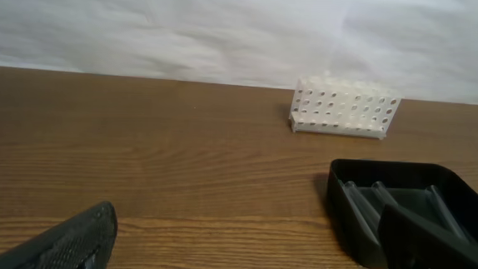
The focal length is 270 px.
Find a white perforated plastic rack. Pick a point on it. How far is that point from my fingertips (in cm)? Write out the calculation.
Where the fingertips would meet: pixel (246, 219), depth ≈ 9.7 cm
White perforated plastic rack: pixel (341, 107), depth ≈ 48.1 cm
Ahead = object depth - fingertip depth = 48.1 - 9.7 = 38.4 cm
Right of the fingertips ≈ 16.8 cm
Down from the fingertips ≈ -5.9 cm
Distance = √(ahead² + right² + down²) = √(38.4² + 16.8² + (-5.9)²) = 42.3 cm
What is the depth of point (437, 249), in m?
0.07
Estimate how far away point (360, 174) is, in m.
0.37
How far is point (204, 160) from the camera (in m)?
0.39
